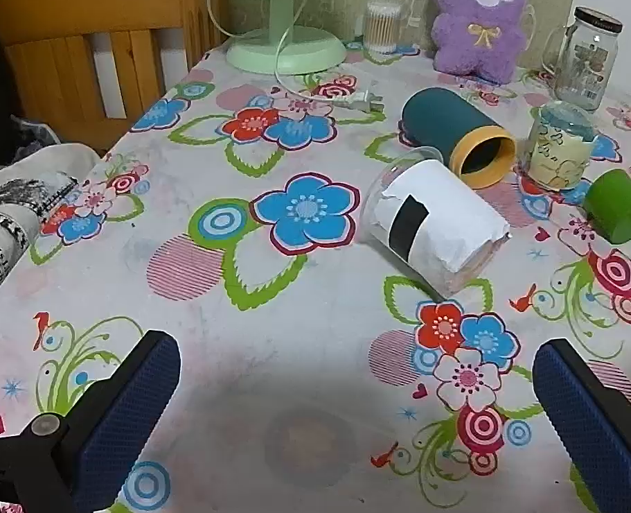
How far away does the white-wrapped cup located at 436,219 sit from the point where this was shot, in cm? Estimated at 24.2 cm.
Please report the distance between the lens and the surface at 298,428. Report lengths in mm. It's 216 mm away.
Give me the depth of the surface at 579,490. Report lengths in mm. About 176 mm from the camera.
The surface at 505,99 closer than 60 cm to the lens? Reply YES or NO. YES
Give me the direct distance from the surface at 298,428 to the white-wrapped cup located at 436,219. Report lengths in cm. About 14.2 cm.
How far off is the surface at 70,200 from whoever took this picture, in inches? Its depth is about 13.4 in.
